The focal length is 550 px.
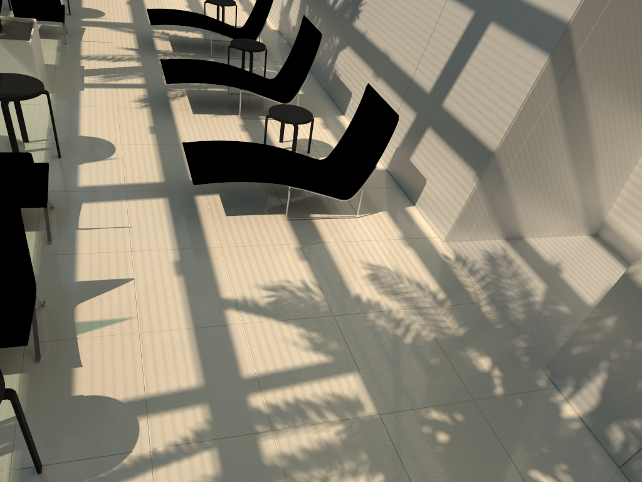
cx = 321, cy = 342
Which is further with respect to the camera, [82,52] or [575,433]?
[82,52]

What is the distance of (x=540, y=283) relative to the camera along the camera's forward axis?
5709 millimetres

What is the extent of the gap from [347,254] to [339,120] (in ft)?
11.6

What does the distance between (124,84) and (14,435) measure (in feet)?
20.7

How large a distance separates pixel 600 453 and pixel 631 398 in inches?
18.5

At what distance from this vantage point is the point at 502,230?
6.18 meters

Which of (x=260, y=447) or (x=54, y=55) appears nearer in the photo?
(x=260, y=447)

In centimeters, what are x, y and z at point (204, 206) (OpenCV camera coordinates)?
(-125, -147, 587)

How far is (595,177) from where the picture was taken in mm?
6032

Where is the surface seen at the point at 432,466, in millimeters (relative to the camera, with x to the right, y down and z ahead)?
(776, 862, 3809)

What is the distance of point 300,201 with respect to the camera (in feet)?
20.5

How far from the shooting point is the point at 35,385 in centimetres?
383

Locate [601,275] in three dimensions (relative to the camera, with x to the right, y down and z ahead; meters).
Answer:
(3.09, -0.74, 6.01)

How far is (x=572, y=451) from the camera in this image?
4096mm

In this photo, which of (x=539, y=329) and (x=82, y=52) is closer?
(x=539, y=329)

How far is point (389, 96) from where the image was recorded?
722cm

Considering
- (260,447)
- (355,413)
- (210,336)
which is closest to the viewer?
(260,447)

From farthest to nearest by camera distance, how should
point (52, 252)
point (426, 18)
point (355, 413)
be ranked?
1. point (426, 18)
2. point (52, 252)
3. point (355, 413)

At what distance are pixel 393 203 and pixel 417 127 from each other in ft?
3.22

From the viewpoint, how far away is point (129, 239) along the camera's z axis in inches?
206

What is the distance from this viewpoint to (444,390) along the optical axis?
14.4ft

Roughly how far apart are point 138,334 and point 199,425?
104 centimetres

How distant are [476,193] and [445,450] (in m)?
3.01
